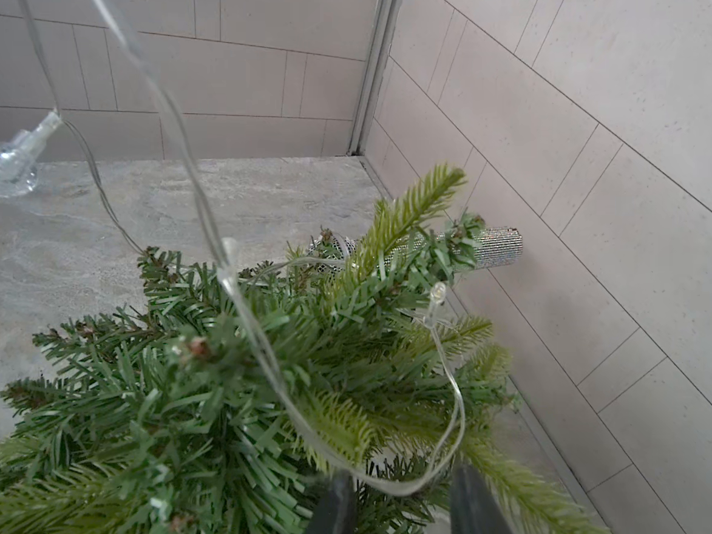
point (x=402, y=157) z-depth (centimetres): 78.3
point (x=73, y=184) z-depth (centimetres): 66.7
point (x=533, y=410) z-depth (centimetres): 56.7
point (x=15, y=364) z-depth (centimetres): 47.6
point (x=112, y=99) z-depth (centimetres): 71.9
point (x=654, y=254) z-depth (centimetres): 38.6
